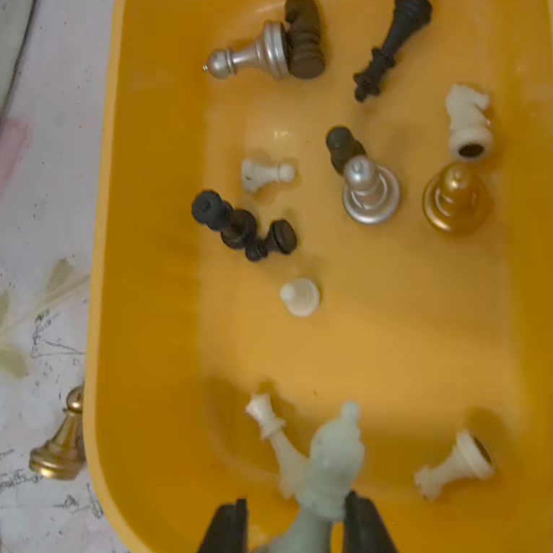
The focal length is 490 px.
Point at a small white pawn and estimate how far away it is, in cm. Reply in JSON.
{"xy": [470, 464], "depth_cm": 17.7}
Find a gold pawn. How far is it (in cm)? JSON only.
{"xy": [455, 193], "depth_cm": 17.4}
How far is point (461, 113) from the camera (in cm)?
20.1
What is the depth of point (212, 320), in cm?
23.2
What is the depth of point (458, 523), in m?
0.172
